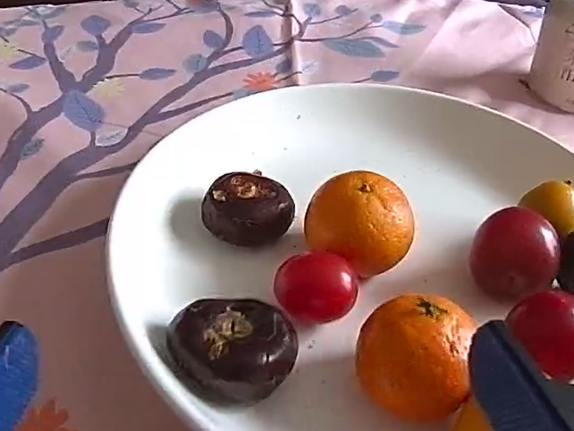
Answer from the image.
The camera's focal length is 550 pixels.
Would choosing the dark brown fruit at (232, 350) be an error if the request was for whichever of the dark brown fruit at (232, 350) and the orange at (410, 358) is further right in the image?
Yes
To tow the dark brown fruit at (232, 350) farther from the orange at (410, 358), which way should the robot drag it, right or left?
Left
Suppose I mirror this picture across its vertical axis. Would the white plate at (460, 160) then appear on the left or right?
Left
